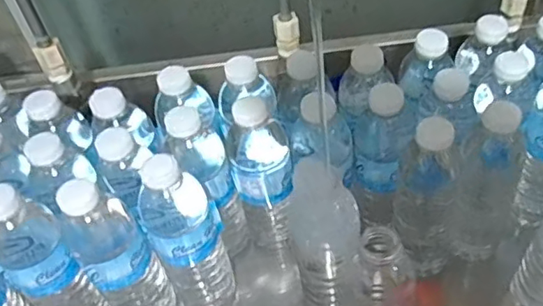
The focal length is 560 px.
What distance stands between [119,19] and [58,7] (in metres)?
0.078

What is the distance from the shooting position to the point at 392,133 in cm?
52.4

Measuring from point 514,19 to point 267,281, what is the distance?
15.95 inches

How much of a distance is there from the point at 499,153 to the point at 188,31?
0.470m

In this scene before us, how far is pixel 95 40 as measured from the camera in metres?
0.810

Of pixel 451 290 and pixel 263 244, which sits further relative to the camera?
pixel 263 244

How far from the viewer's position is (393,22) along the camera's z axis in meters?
0.800

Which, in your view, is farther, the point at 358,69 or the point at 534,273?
the point at 358,69

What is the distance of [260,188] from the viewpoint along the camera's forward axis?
1.815 feet

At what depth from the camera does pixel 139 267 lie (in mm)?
514

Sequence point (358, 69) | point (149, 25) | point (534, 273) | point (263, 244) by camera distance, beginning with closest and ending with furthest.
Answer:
point (534, 273) < point (358, 69) < point (263, 244) < point (149, 25)

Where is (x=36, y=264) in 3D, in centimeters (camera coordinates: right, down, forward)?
(-20.4, 9.8, 50.1)

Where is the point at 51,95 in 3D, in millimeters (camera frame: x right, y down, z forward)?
(-206, -54, 551)

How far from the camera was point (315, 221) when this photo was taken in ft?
1.500

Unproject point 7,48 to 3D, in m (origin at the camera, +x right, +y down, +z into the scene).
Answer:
(-0.379, -0.149, 0.852)

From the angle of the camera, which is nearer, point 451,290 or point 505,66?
point 505,66

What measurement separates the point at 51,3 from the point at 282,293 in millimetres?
485

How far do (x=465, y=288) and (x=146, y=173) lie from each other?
1.167 ft

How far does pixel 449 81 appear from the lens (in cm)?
50.0

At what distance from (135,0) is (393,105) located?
1.382 ft

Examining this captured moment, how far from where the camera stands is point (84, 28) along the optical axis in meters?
0.798

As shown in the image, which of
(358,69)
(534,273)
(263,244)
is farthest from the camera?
(263,244)

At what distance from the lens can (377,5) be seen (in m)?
0.788
